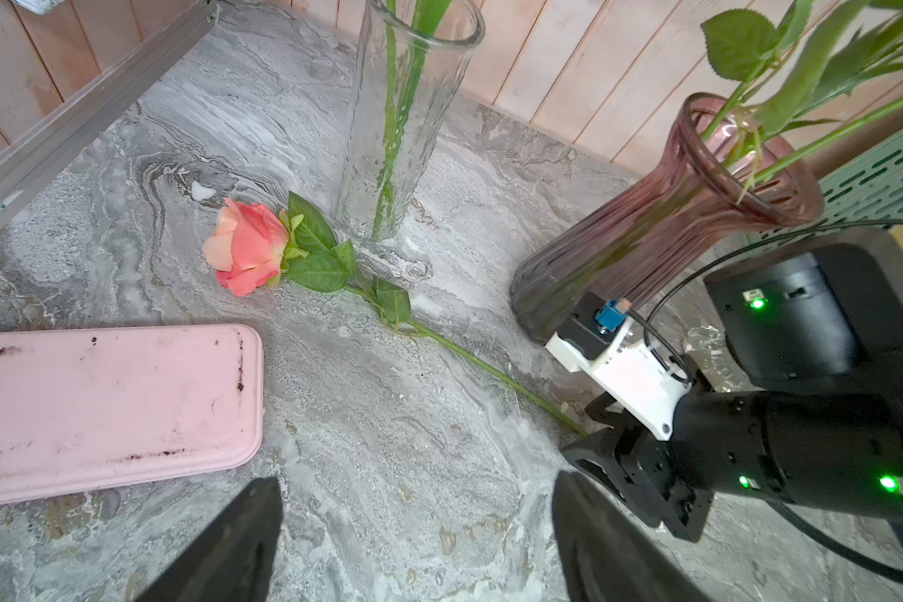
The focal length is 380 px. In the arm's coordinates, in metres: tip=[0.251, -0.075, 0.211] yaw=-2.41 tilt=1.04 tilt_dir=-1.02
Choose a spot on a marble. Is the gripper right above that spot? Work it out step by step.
Marble: pixel (413, 458)
Going straight down, the gripper lands at: (329, 505)
Error right in the image ≈ 0.061 m
Error up in the image ≈ 0.030 m
Image right, in the arm's axes = (cos(yaw), sin(yaw)) = (cos(-2.41), sin(-2.41)) = (-0.744, -0.668)
Image up, in the arm's axes = (-sin(yaw), cos(yaw)) = (0.668, -0.744)
Move = error right × image right + error up × image up = 0.061 × (-0.744, -0.668) + 0.030 × (0.668, -0.744) = (-0.025, -0.063) m
Goal = tip + move = (0.251, -0.075) + (-0.025, -0.063) = (0.226, -0.138) m
Length of the move = √((-0.025)² + (-0.063)²) = 0.068 m
Lined up (within 0.02 m)? 0.068 ≥ 0.02, so no
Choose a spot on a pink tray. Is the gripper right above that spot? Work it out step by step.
Pink tray: pixel (25, 414)
Going straight down, the gripper lands at: (329, 505)
Error right in the image ≈ -0.179 m
Error up in the image ≈ 0.040 m
Image right, in the arm's axes = (cos(yaw), sin(yaw)) = (cos(-2.41), sin(-2.41)) = (-0.744, -0.668)
Image up, in the arm's axes = (-sin(yaw), cos(yaw)) = (0.668, -0.744)
Move = error right × image right + error up × image up = -0.179 × (-0.744, -0.668) + 0.040 × (0.668, -0.744) = (0.160, 0.090) m
Goal = tip + move = (0.251, -0.075) + (0.160, 0.090) = (0.411, 0.015) m
Length of the move = √(0.160² + 0.090²) = 0.184 m
Lined up (within 0.02 m)? 0.184 ≥ 0.02, so no
